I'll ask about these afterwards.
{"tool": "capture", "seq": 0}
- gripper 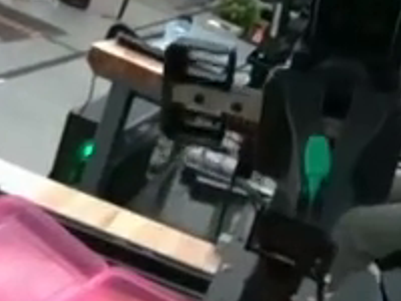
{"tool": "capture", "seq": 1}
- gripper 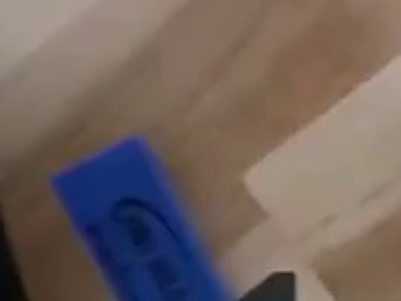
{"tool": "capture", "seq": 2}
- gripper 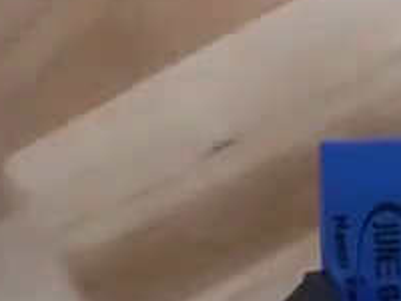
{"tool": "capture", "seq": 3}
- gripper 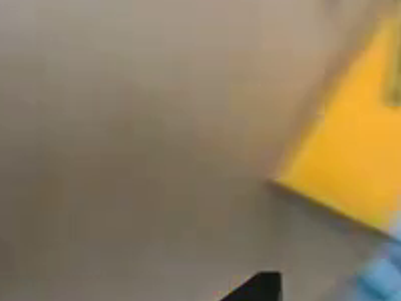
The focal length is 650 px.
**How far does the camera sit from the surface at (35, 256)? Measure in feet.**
0.3ft.

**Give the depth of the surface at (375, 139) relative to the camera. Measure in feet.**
0.4ft.

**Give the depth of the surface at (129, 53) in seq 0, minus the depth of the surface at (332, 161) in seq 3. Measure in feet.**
5.5ft.

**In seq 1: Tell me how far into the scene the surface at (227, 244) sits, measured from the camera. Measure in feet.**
0.5ft.

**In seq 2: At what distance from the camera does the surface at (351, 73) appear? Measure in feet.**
0.4ft.

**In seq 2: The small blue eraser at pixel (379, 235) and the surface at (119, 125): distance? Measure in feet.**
0.2ft.

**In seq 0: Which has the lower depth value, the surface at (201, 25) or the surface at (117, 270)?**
The surface at (117, 270).

